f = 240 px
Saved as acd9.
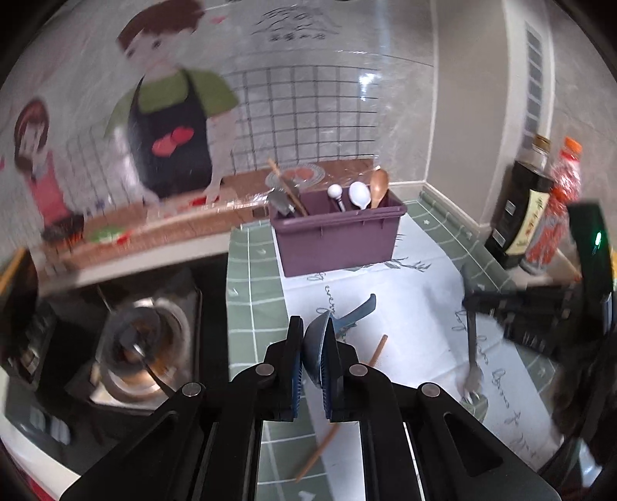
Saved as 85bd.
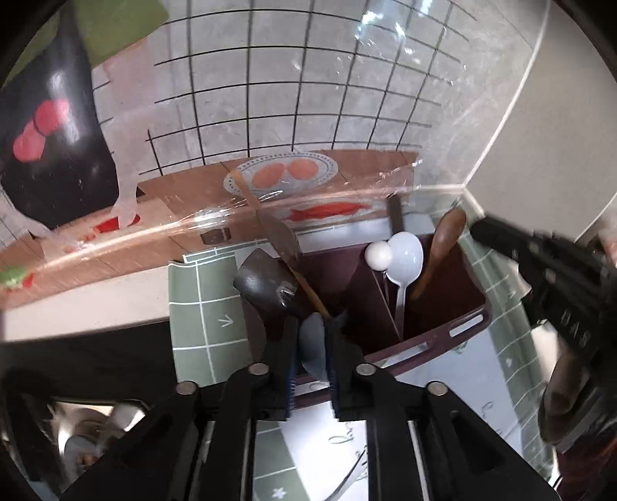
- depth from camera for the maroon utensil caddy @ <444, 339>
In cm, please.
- I'd estimate 14.2 centimeters.
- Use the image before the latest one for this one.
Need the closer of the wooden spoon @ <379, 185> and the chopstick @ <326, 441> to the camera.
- It looks like the chopstick is nearer.
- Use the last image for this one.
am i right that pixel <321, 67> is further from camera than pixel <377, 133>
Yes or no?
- No.
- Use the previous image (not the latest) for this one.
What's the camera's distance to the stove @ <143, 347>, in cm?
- About 24.4 centimeters from the camera.
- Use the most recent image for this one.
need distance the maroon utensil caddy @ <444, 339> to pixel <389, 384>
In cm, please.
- Straight line: 10.3 centimeters.
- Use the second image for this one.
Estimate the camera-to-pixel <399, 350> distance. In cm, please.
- Its depth is about 13.5 centimeters.
